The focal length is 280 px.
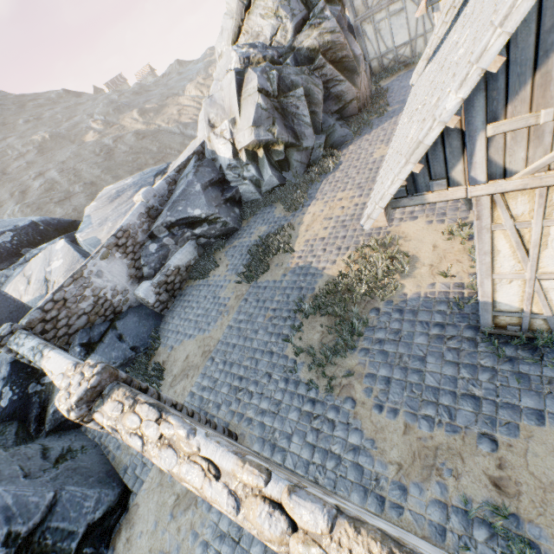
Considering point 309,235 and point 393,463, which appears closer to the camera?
point 393,463

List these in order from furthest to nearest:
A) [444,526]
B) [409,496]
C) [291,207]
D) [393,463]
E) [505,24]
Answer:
[291,207], [393,463], [409,496], [444,526], [505,24]

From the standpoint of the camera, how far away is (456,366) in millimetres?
4621

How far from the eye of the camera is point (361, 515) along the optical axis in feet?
6.28

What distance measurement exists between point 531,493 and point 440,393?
56.0 inches

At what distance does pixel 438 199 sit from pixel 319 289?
4284 mm

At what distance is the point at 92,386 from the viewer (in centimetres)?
363

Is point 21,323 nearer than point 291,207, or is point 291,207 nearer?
point 21,323

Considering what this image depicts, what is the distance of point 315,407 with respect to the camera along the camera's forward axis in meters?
5.32

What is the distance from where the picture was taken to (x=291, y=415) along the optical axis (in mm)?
5453

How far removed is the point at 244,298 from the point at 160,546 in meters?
5.68

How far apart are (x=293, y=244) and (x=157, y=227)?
5533mm

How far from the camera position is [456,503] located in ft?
11.8

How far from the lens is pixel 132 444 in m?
3.00

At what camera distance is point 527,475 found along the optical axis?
136 inches

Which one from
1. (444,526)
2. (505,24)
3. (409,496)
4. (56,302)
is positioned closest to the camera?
(505,24)

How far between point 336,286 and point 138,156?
45500 millimetres

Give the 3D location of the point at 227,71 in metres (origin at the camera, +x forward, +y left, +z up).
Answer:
(12.41, 2.23, 9.21)

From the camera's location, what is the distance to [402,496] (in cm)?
389

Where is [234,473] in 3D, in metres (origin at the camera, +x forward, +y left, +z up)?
(2.25, 0.35, -1.60)

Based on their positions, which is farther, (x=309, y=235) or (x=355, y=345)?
(x=309, y=235)

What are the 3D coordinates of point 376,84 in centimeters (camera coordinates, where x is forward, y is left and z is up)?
(1535, -549, 1067)

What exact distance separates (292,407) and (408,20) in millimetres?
18949
